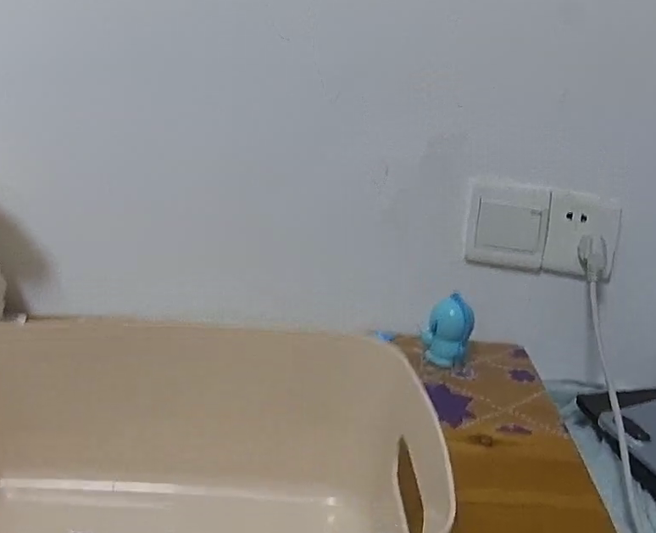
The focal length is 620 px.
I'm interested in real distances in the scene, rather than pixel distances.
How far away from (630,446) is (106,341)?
1.619 ft

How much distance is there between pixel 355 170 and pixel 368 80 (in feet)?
0.315

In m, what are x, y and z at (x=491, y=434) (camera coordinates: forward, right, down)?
(0.500, 0.138, 0.134)

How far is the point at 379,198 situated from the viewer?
2.185 ft

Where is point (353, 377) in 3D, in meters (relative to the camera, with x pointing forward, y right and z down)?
(0.371, 0.016, 0.065)

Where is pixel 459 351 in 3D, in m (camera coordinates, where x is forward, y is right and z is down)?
(0.620, 0.132, 0.081)

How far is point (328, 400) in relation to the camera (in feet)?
1.244

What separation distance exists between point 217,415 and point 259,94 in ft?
1.225

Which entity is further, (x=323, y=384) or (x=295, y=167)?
(x=295, y=167)

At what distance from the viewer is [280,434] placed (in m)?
0.385

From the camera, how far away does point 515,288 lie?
2.260 ft

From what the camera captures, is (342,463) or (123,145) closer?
(342,463)

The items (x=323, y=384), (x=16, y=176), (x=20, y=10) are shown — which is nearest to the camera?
(x=323, y=384)

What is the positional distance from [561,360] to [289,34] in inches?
18.49

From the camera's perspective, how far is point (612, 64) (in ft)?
2.019

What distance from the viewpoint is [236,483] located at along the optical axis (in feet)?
1.285

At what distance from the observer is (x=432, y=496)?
0.243 meters

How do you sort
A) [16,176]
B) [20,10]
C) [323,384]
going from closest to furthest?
[323,384] → [20,10] → [16,176]

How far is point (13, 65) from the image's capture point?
625 millimetres

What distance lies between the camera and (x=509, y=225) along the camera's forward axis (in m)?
0.666

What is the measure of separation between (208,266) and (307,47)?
0.260 m

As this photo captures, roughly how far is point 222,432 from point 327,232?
0.332m

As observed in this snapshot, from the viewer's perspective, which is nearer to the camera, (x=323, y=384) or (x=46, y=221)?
(x=323, y=384)
